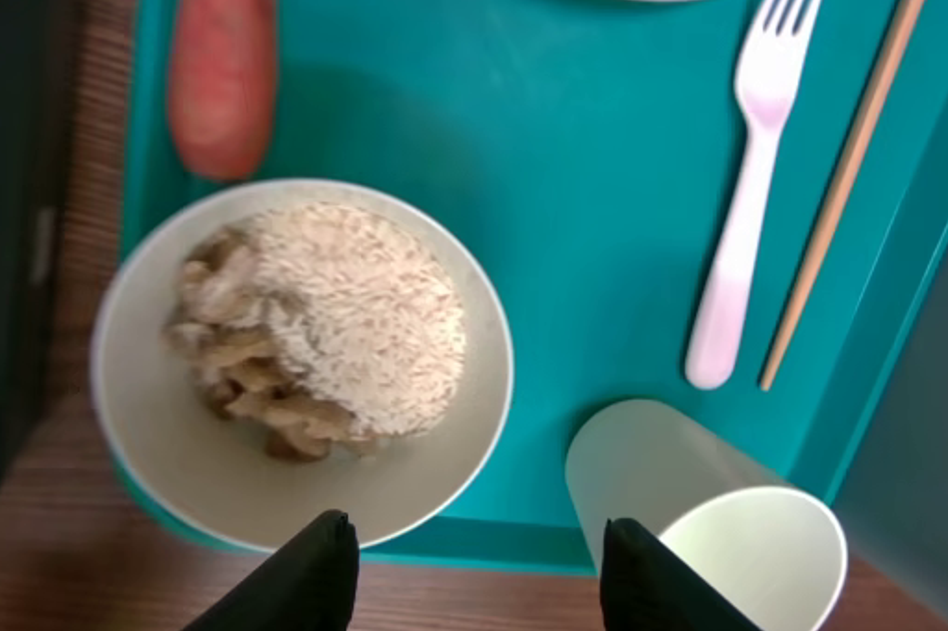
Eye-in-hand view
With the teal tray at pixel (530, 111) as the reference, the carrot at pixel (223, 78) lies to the left in the picture.
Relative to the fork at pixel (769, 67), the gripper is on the left.
